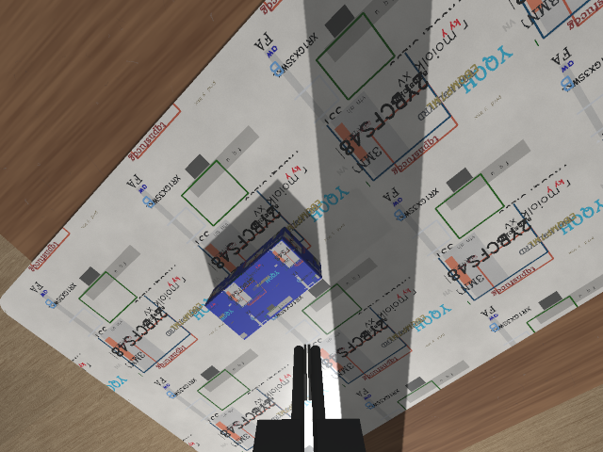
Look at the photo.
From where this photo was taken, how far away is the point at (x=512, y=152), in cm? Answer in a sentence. From the viewpoint of this photo, the point at (x=512, y=152) is 25.5 cm away.
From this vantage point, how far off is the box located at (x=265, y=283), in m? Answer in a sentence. The distance between the lens and the box located at (x=265, y=283) is 0.264 m.
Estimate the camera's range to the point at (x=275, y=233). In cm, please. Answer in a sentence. In camera coordinates, the point at (x=275, y=233) has a depth of 28.2 cm.
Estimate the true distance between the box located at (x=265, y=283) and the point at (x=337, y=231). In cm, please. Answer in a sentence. The estimated distance from the point at (x=337, y=231) to the box located at (x=265, y=283) is 7.9 cm.
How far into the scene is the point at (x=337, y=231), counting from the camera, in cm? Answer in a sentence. The point at (x=337, y=231) appears at a camera distance of 28.0 cm.
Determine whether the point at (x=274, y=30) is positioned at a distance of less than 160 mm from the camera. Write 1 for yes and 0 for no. 0
